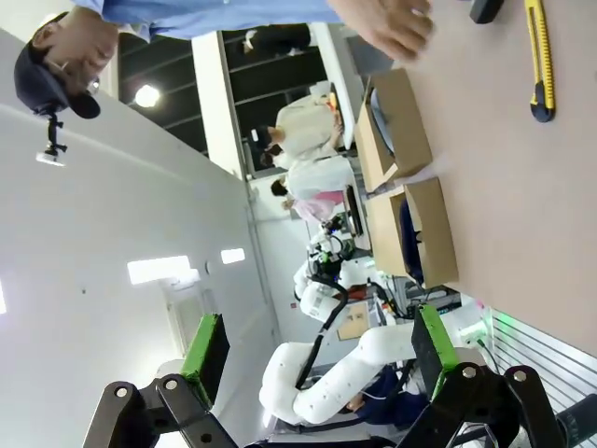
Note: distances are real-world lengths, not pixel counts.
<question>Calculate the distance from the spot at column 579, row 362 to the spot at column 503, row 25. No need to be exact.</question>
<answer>57 centimetres.</answer>
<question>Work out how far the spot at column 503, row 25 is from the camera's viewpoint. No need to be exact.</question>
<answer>31 centimetres.</answer>
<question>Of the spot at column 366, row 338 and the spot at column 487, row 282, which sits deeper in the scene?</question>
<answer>The spot at column 366, row 338.</answer>
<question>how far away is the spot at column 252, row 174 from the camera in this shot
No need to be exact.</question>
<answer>633 centimetres.</answer>
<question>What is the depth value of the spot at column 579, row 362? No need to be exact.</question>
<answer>43 centimetres.</answer>
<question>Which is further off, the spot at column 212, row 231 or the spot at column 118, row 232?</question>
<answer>The spot at column 212, row 231.</answer>
